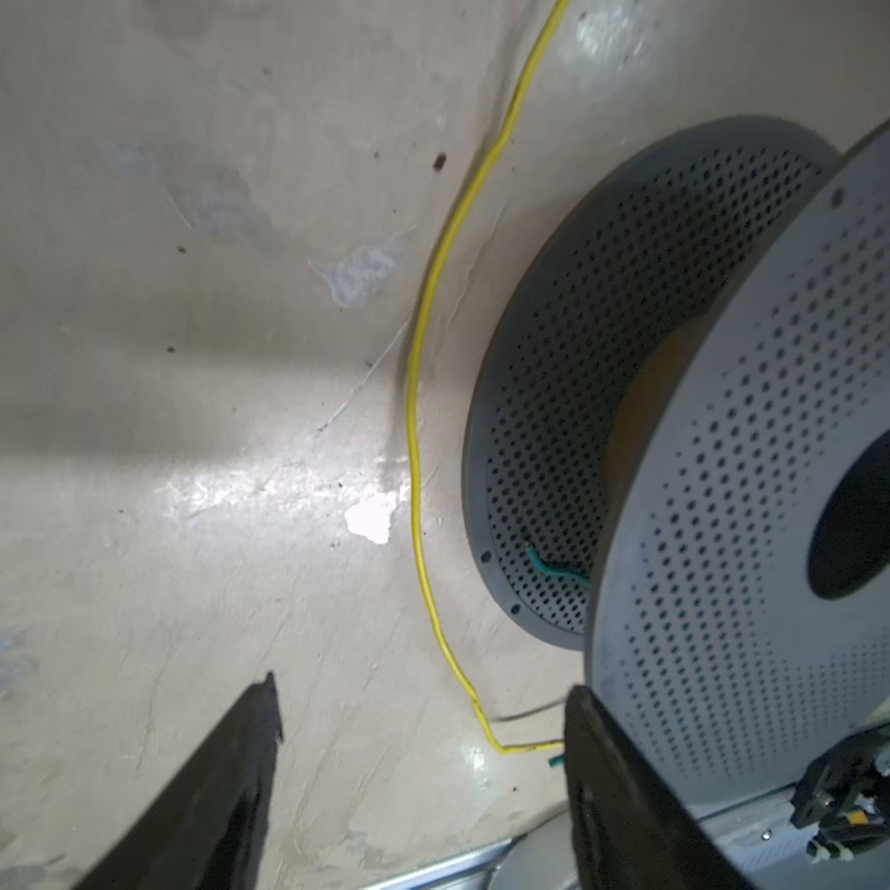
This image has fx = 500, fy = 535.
Operator: Sideways move to line up with the perforated spool @ (854, 308), please. Answer in a sentence.
Robot: The arm's lateral step to align the jaws with the perforated spool @ (854, 308) is 9.2cm right.
Operator: Determine the vertical component, in the gripper camera image, of the perforated spool @ (854, 308)'s offset from the gripper's pointing line. Answer in a sentence.
Robot: The up/down move of the end effector in its own frame that lines it up with the perforated spool @ (854, 308) is 6.2cm up.
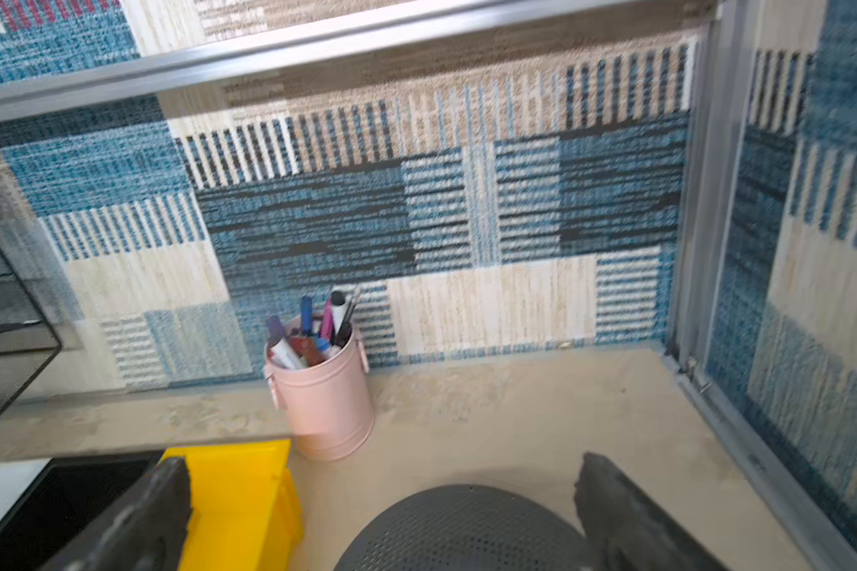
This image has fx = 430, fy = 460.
Operator: Sideways move to line up with the dark grey spool @ (461, 552), please. Answer in a sentence.
Robot: The arm's lateral step to align the jaws with the dark grey spool @ (461, 552) is 5.7cm right.
Operator: Determine the vertical component, in the gripper camera image, of the dark grey spool @ (461, 552)'s offset from the gripper's pointing line. Answer in a sentence.
Robot: The up/down move of the end effector in its own frame that lines it up with the dark grey spool @ (461, 552) is 23.3cm down.
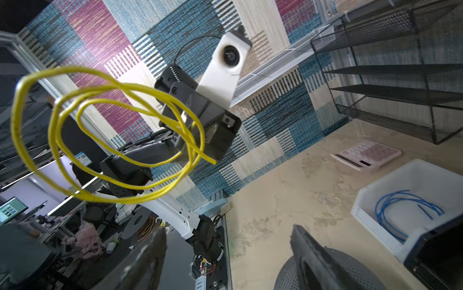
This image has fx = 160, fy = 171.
Operator: Sideways move to line up with the white bin @ (371, 223), please. Answer in a sentence.
Robot: The arm's lateral step to align the jaws with the white bin @ (371, 223) is 31.7cm right.
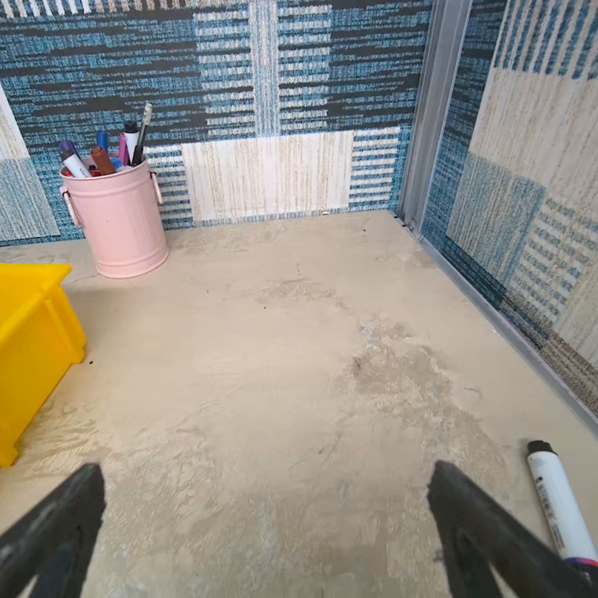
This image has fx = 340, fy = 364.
Operator: Sideways move to line up with the marker @ (560, 507), please. Answer in a sentence.
Robot: The arm's lateral step to align the jaws with the marker @ (560, 507) is 17.0cm right.
